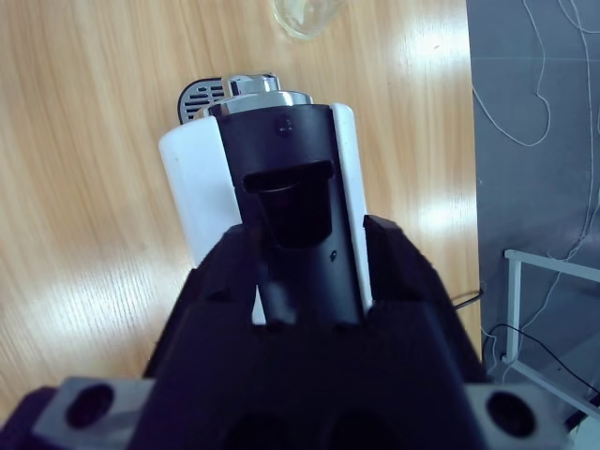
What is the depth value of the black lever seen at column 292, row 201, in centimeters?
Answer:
Around 11.5 centimeters.
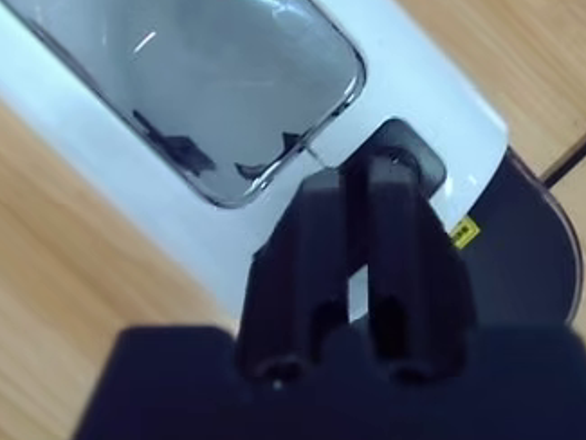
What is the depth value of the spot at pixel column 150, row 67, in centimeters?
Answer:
Around 12.4 centimeters.
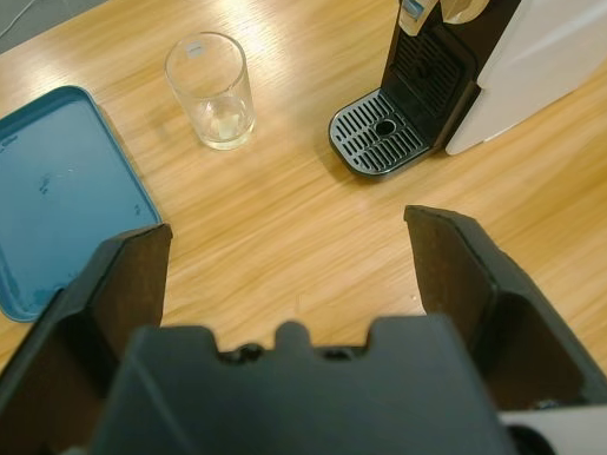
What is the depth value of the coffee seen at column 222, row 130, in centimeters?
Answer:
Around 35.2 centimeters.
